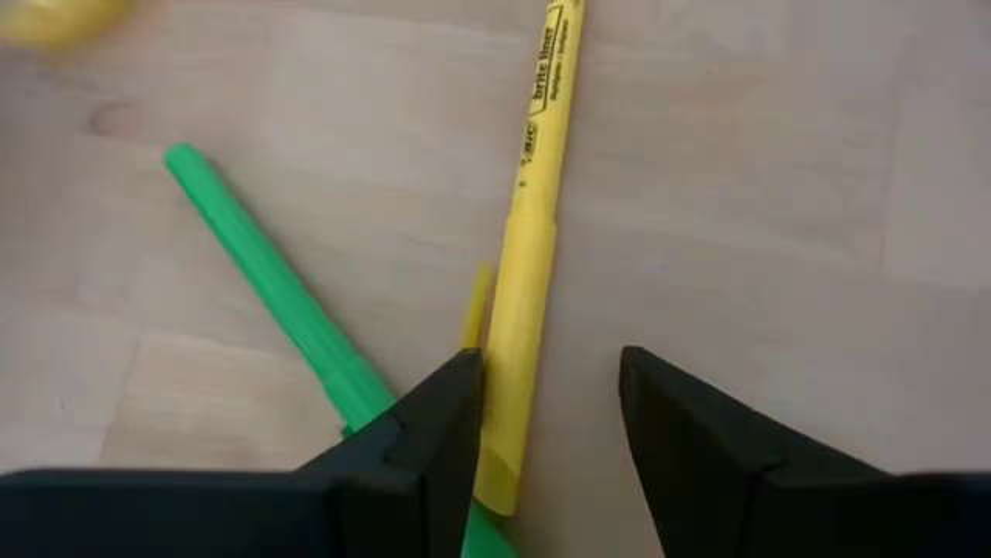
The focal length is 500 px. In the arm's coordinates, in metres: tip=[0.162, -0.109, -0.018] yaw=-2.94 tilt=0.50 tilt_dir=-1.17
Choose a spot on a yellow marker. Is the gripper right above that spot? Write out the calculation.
Yellow marker: pixel (524, 265)
Going straight down, the gripper lands at: (545, 367)
Gap right in the image ~ -0.005 m
Gap up in the image ~ 0.022 m
Image right, in the arm's axes = (cos(yaw), sin(yaw)) = (cos(-2.94), sin(-2.94)) = (-0.980, -0.200)
Image up, in the arm's axes = (-sin(yaw), cos(yaw)) = (0.200, -0.980)
Move = gap right * image right + gap up * image up = -0.005 * (-0.980, -0.200) + 0.022 * (0.200, -0.980) = (0.009, -0.021) m
Target = tip + move = (0.162, -0.109) + (0.009, -0.021) = (0.171, -0.130) m
Distance to move = sqrt(0.009**2 + (-0.021)**2) = 0.023 m
Lined up (within 0.02 m)? 0.023 >= 0.02, so no
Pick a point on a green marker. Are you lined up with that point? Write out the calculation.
Green marker: pixel (279, 290)
Going straight down, the gripper lands at: (545, 367)
Gap right in the image ~ -0.061 m
Gap up in the image ~ 0.017 m
Image right, in the arm's axes = (cos(yaw), sin(yaw)) = (cos(-2.94), sin(-2.94)) = (-0.980, -0.200)
Image up, in the arm's axes = (-sin(yaw), cos(yaw)) = (0.200, -0.980)
Move = gap right * image right + gap up * image up = -0.061 * (-0.980, -0.200) + 0.017 * (0.200, -0.980) = (0.063, -0.004) m
Target = tip + move = (0.162, -0.109) + (0.063, -0.004) = (0.225, -0.113) m
Distance to move = sqrt(0.063**2 + (-0.004)**2) = 0.063 m
Lined up (within 0.02 m)? 0.063 >= 0.02, so no
